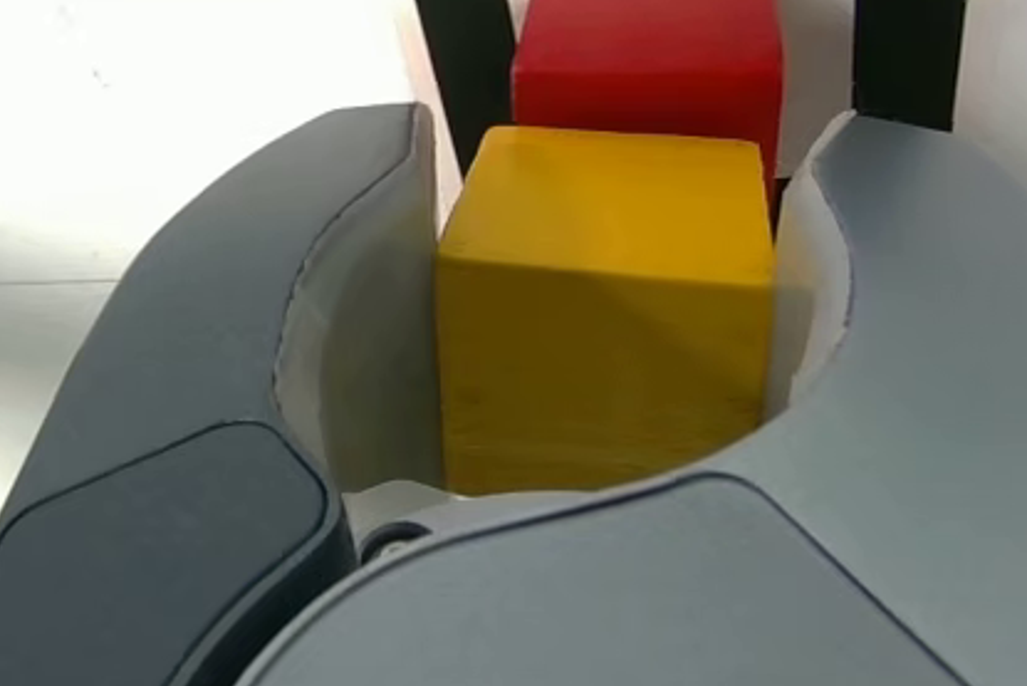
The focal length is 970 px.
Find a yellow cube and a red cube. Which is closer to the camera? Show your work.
Yellow cube: pixel (602, 261), depth ≈ 11.0 cm
Red cube: pixel (642, 40), depth ≈ 14.6 cm
Depths: 11.0 < 14.6
Answer: yellow cube
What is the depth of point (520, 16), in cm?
18.4
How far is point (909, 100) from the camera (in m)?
0.179
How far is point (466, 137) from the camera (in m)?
0.204
